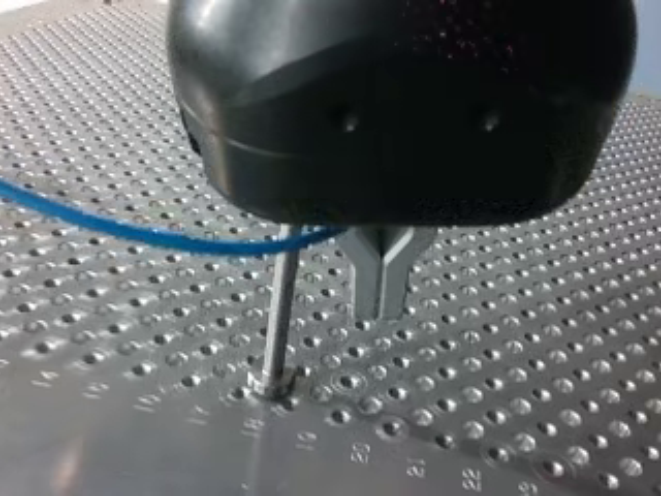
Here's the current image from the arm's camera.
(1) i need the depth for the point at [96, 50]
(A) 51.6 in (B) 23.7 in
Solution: (B)
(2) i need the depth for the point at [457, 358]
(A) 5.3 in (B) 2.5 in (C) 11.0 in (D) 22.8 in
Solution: (C)
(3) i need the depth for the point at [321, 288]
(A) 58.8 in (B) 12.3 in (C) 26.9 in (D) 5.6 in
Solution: (B)
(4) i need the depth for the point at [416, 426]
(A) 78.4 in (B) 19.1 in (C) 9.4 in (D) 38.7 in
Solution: (C)
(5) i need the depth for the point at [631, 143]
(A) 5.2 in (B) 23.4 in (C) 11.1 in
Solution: (B)
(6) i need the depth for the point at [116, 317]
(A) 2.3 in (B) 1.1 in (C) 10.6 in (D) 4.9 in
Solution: (C)
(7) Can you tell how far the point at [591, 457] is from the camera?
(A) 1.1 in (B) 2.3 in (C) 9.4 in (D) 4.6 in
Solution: (C)
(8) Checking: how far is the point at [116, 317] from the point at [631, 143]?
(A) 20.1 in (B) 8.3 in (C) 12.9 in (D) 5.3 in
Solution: (A)
